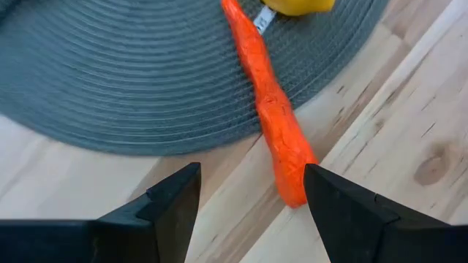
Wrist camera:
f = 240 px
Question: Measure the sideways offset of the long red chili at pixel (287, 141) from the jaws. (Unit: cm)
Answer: 2 centimeters to the right

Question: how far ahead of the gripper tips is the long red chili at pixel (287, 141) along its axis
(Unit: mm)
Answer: 38 millimeters

